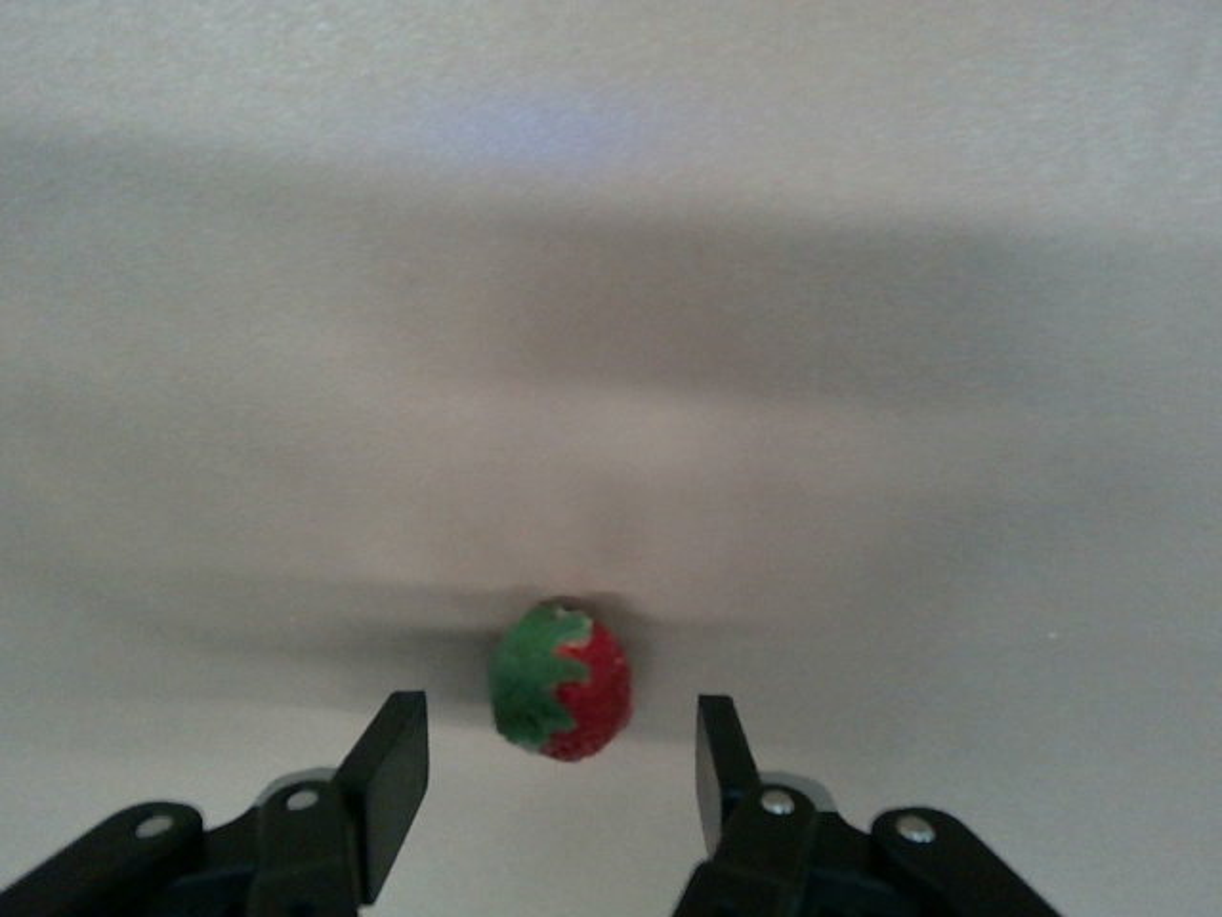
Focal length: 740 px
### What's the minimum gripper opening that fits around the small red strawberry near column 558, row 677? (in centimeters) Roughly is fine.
3

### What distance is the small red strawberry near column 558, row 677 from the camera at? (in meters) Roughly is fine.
0.15

